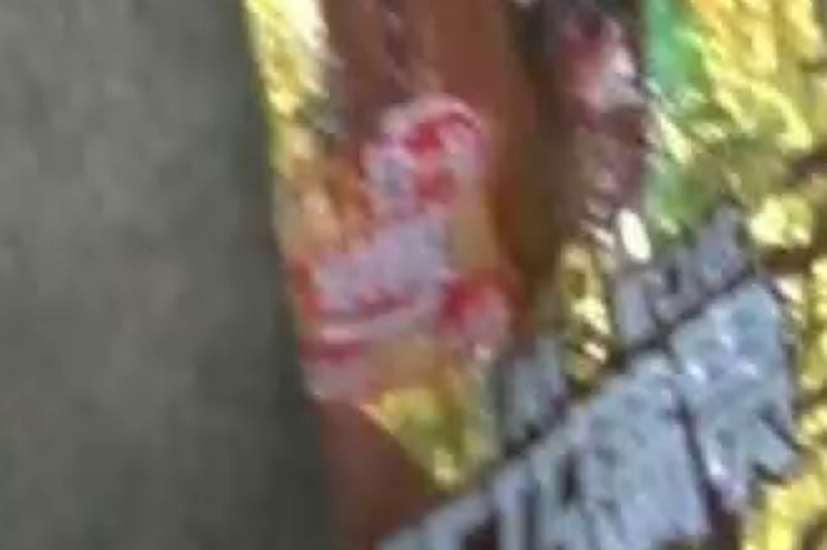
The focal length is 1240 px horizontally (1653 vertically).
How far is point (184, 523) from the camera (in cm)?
13.8
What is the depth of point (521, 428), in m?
0.13
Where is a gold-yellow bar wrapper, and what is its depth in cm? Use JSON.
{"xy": [564, 136], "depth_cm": 13.7}
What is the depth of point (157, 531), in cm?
13.7
